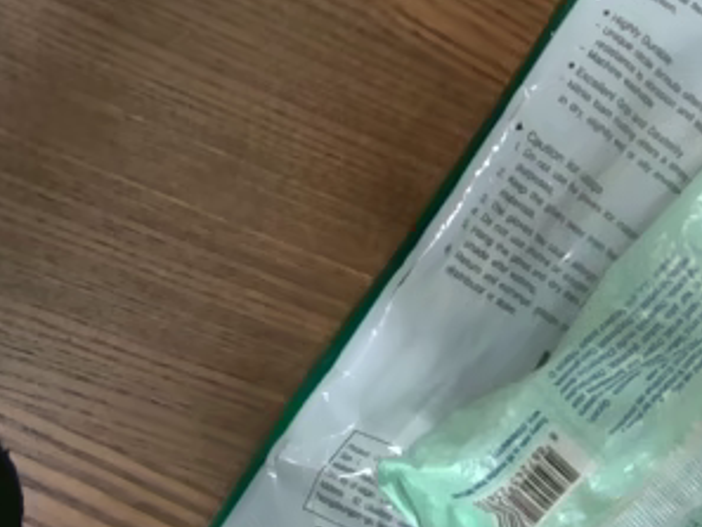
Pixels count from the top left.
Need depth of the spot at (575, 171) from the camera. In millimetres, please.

I'd say 174 millimetres.

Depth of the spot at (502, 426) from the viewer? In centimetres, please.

That's 15.7 centimetres.

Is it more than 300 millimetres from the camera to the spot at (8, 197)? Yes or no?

no

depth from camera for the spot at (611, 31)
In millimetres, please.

That's 170 millimetres.

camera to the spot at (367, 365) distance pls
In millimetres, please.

About 179 millimetres from the camera.

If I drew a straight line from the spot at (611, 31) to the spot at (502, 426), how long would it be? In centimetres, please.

Roughly 9.3 centimetres in a straight line.

